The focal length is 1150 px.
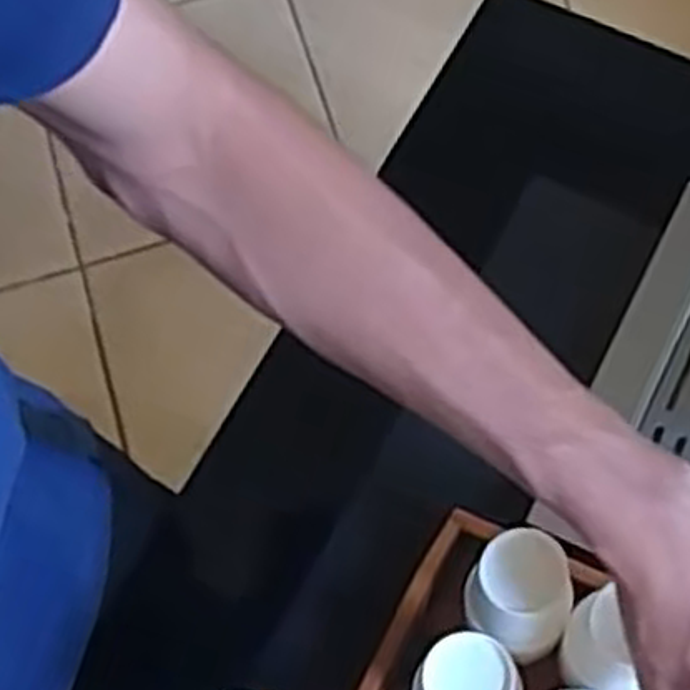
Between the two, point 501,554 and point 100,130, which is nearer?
point 100,130

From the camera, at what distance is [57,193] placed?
163.6 centimetres

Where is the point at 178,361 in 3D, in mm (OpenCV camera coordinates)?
(-268, 29, 1904)

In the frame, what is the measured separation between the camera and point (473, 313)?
17.72 inches

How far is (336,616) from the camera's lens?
0.733m

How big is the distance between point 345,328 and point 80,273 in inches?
49.66

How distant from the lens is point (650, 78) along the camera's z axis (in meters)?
0.831

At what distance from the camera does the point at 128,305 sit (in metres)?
1.906

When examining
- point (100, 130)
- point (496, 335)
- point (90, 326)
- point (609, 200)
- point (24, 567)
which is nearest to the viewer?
point (100, 130)

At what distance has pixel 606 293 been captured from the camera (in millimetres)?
801

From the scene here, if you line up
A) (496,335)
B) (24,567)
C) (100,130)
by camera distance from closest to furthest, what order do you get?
1. (100,130)
2. (496,335)
3. (24,567)

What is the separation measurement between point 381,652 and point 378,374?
0.795ft

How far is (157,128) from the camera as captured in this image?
0.413m

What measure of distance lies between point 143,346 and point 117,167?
149.5 cm

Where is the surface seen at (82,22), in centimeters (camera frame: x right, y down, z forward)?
(-7.5, -9.2, 34.9)

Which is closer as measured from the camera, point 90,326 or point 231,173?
point 231,173

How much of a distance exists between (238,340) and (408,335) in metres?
1.487

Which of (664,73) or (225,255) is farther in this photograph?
(664,73)

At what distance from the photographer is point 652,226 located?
0.778m

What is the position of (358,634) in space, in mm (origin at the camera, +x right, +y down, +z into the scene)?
(8, 185, 729)

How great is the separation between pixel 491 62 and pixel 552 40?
4.8cm

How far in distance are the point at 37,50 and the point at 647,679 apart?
1.094 feet

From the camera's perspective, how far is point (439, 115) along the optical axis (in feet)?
2.777
